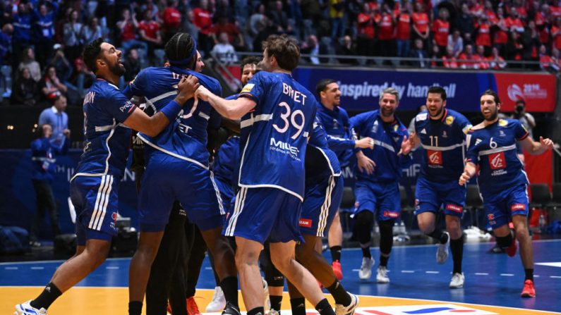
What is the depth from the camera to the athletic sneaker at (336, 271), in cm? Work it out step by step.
Opposite edges: (335, 260), (339, 280)
Physical size parallel to the image plane: about 21.8 cm
Apparent size = sqrt((339 - 335)^2 + (280 - 260)^2) = 20 px
Focal length: about 880 px
Depth = focal length * physical size / apparent size = 880 * 21.8 / 20 = 959.2 cm
